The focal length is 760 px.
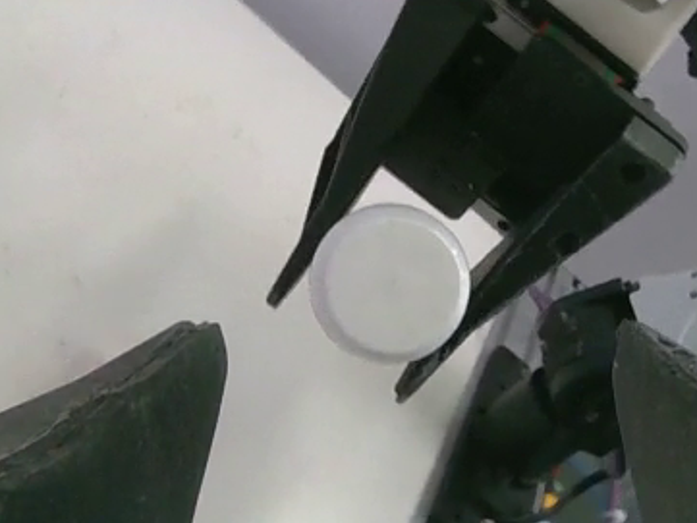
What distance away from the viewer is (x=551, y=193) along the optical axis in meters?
0.265

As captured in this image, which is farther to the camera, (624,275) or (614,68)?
(624,275)

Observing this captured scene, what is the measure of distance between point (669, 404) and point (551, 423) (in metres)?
0.387

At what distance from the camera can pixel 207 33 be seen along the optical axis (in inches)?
26.22

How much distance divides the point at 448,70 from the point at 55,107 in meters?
0.328

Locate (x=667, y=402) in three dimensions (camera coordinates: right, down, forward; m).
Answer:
(0.048, 0.021, 0.112)

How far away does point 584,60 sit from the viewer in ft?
0.741

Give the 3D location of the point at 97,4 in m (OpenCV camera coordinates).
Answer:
(-0.194, -0.200, 0.599)

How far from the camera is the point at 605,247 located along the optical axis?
77.0 centimetres

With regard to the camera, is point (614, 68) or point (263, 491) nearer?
point (614, 68)

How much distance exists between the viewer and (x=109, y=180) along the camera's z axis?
0.487 metres

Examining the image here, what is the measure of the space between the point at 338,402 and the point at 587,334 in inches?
6.32

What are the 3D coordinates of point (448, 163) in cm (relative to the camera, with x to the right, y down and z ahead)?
(3.8, -3.7, 28.6)

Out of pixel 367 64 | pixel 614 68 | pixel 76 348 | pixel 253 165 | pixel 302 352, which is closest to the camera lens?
pixel 614 68

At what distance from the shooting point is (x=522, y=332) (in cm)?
65.8

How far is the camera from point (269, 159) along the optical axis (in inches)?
23.73

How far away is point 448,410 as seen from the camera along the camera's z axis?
1.764 feet

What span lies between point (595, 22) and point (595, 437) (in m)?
0.307

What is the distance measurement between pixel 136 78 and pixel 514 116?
1.287 feet

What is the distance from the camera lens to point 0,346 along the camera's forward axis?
37.7cm

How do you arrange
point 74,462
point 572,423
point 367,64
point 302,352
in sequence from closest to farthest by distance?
1. point 74,462
2. point 572,423
3. point 302,352
4. point 367,64

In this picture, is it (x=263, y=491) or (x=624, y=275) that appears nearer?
(x=263, y=491)

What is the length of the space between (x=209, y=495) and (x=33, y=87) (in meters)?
0.286
